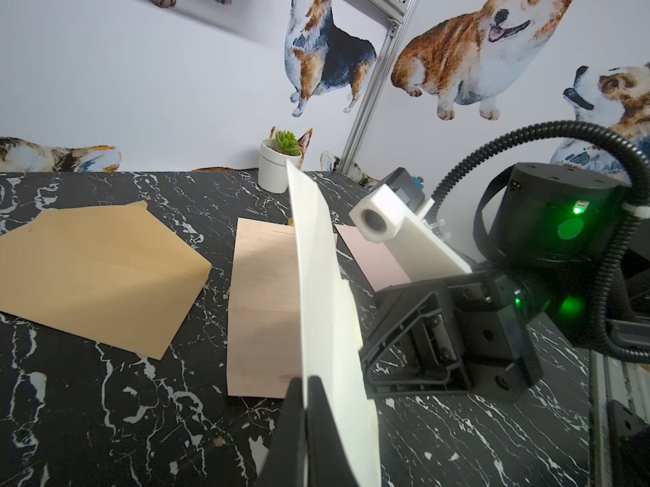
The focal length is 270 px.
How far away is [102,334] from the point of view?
240 millimetres

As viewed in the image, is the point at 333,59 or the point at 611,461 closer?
the point at 611,461

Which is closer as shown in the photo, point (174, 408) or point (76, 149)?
point (174, 408)

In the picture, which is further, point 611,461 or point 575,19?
point 575,19

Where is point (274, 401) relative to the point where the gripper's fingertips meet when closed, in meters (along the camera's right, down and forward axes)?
(-0.042, 0.090, 0.159)

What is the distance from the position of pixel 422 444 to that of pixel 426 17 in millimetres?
833

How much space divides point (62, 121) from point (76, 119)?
1.8 centimetres

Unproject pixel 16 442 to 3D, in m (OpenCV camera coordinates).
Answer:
(-0.205, 0.124, 0.169)

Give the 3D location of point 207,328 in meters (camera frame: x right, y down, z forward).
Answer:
(-0.127, 0.085, 0.286)

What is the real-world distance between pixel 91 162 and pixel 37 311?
303mm

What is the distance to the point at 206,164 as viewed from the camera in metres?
0.577

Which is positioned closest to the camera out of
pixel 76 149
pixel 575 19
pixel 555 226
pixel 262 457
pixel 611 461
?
pixel 555 226

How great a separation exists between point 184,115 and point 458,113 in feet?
2.044

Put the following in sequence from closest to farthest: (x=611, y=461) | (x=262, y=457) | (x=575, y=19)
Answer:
(x=262, y=457), (x=611, y=461), (x=575, y=19)

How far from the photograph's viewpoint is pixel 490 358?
168mm

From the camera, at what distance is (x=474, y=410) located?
334 mm

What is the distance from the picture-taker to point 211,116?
530 millimetres

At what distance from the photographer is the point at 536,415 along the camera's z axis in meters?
0.365

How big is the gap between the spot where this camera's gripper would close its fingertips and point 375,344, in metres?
0.081

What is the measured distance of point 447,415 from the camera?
31.4cm

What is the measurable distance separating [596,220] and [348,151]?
2.483 ft

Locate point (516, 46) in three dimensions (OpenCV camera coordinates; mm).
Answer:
(402, -391, 596)

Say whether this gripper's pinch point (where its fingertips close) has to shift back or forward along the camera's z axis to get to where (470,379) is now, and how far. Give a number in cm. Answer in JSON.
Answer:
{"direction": "forward", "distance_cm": 7.6}

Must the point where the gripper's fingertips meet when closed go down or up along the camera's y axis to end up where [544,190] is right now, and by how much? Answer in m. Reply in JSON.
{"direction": "up", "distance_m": 0.080}

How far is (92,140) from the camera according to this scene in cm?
41.7

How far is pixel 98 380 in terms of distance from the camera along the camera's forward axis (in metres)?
0.213

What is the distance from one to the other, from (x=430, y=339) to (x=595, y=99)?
647 mm
